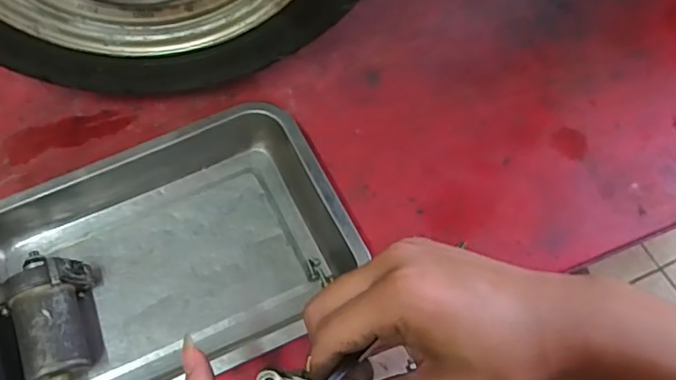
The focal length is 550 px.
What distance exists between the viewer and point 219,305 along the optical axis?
1.509 feet

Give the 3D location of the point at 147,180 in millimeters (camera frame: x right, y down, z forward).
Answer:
(-170, -9, 475)

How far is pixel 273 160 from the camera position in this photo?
1.690ft

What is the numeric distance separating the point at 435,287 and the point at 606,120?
408 millimetres

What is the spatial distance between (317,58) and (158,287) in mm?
284

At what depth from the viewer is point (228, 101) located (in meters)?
0.549

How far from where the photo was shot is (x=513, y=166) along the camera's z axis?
1.804 ft

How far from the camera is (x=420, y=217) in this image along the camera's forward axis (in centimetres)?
52.3

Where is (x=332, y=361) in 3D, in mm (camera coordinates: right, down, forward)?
(-4, 84, 270)

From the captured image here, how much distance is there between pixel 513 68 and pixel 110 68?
1.304 feet

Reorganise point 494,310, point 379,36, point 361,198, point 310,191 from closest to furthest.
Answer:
point 494,310
point 310,191
point 361,198
point 379,36

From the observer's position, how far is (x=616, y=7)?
0.644 metres

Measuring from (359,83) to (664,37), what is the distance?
0.321 metres

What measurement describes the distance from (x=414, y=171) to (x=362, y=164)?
0.162 ft

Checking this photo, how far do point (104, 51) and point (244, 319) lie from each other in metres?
0.264

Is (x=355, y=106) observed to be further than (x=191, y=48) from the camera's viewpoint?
Yes

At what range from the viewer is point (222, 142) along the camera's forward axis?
1.635 feet

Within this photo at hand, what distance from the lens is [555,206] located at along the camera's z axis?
1.782ft

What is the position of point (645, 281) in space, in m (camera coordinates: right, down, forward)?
(0.435, 0.134, 0.869)

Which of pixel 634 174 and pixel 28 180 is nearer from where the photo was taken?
pixel 28 180

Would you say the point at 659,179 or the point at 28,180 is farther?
the point at 659,179

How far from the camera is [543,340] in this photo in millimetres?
262

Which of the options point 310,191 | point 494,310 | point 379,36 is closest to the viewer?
point 494,310
